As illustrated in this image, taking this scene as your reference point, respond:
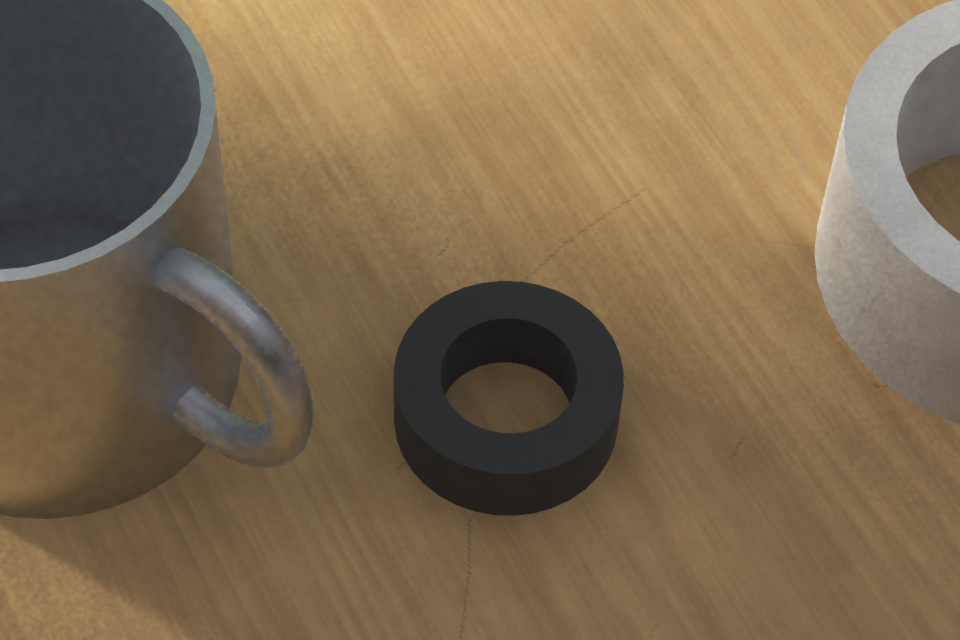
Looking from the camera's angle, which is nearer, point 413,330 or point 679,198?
point 413,330

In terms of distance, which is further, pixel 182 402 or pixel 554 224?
pixel 554 224

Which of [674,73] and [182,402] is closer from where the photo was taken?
[182,402]

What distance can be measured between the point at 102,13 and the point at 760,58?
0.192 m

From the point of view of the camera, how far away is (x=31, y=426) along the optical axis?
0.514 m

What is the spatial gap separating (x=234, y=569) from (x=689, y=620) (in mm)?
105

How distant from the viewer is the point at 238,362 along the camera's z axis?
56.8cm

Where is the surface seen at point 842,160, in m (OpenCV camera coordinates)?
(0.086, -0.038, 0.557)

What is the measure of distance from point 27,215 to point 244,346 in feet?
0.415

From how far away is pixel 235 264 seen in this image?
0.589 m

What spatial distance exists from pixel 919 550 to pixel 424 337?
12.5cm

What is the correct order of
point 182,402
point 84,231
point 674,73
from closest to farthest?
point 182,402
point 84,231
point 674,73

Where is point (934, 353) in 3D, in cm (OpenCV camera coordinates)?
(10.6, 0.8, 55.2)

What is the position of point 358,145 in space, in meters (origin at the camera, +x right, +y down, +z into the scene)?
(-0.031, -0.045, 0.612)

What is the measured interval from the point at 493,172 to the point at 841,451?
0.384 feet

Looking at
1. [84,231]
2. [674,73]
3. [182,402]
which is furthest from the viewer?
[674,73]

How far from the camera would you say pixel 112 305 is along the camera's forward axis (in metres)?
0.488

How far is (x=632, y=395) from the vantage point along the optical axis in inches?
22.45

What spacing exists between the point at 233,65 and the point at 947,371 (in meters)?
0.205

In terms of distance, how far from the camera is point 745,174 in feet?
2.000

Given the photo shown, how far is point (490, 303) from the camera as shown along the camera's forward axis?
1.842 feet

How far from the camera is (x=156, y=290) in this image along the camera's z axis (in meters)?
0.496

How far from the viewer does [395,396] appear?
1.799 feet
